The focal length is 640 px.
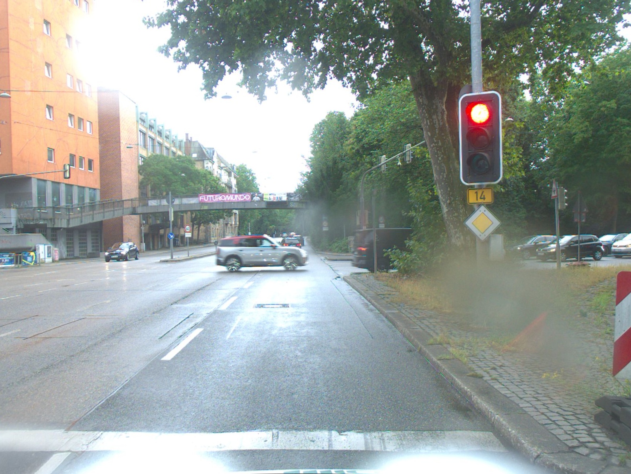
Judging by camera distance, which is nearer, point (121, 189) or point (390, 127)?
point (390, 127)

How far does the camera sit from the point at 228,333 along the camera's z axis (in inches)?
409

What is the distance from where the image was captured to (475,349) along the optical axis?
794 cm

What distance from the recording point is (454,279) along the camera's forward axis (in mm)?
18522

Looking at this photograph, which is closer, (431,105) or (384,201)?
(431,105)

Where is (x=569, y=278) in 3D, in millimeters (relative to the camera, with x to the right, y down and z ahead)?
(7537, 1164, 19076)

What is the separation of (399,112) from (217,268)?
90.8 ft

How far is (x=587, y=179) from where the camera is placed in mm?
63275

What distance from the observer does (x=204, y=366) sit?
7.70 metres

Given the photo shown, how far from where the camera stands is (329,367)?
7.70 m

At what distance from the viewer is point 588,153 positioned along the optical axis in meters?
57.6

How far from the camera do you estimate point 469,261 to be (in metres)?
22.0

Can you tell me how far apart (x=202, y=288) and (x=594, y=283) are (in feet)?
38.5

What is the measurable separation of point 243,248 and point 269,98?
7276mm

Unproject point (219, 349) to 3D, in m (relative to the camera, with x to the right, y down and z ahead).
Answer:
(-1.34, 1.50, 8.90)

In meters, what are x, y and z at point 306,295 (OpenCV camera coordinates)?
(-0.25, 1.48, 17.02)

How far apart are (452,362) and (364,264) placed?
63.3ft

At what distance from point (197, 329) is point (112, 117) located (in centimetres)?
7188

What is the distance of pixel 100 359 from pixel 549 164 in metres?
63.6

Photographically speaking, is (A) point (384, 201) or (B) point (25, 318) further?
(A) point (384, 201)

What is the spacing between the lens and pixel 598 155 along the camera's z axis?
57.3 metres

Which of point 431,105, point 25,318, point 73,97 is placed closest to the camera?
point 25,318

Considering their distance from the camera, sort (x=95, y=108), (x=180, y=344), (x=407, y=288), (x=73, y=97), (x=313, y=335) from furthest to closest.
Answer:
(x=95, y=108)
(x=73, y=97)
(x=407, y=288)
(x=313, y=335)
(x=180, y=344)
